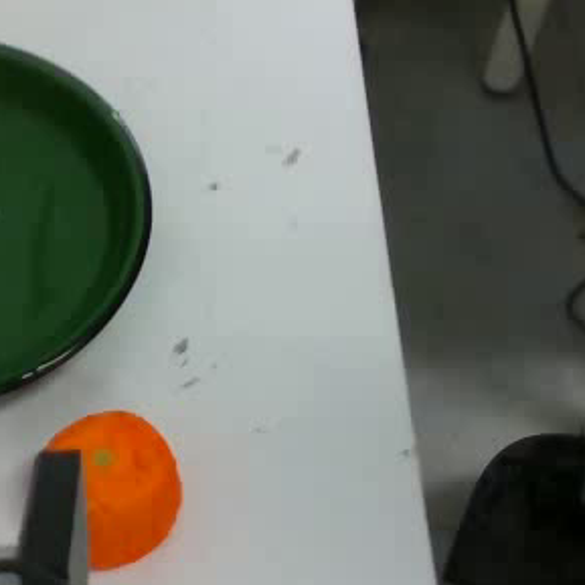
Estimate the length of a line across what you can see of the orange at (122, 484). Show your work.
Real size ≈ 6.2 cm
Opposite edges: (97, 413), (147, 552)
Size in the image = sqrt((147 - 97)^2 + (552 - 413)^2) = 148 px
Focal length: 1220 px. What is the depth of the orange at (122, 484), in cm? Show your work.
Depth = focal length * real size / size in the image = 1220 * 6.2 / 148 = 51.1 cm
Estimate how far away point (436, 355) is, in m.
1.190
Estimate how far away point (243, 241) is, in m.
0.625
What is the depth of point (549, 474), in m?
0.955
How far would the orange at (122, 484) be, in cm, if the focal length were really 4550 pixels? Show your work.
Depth = focal length * real size / size in the image = 4550 * 6.2 / 148 = 190.6 cm
